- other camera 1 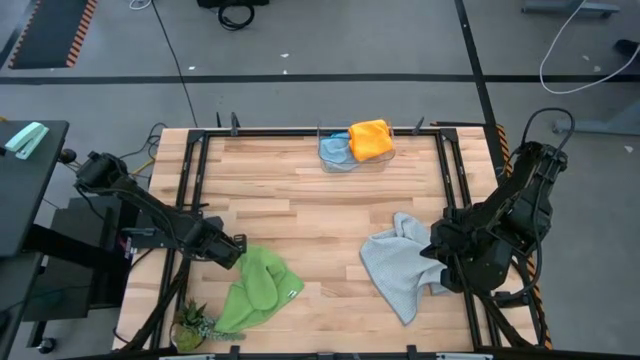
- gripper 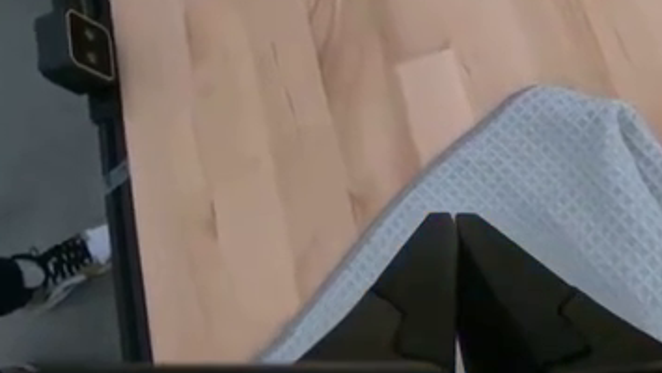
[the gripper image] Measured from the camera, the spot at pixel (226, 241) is 418 millimetres away.
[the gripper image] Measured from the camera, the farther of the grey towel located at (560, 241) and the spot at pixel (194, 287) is the spot at pixel (194, 287).
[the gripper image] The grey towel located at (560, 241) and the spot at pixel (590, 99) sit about 89 millimetres from each other.
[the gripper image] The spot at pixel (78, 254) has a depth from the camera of 1406 millimetres.
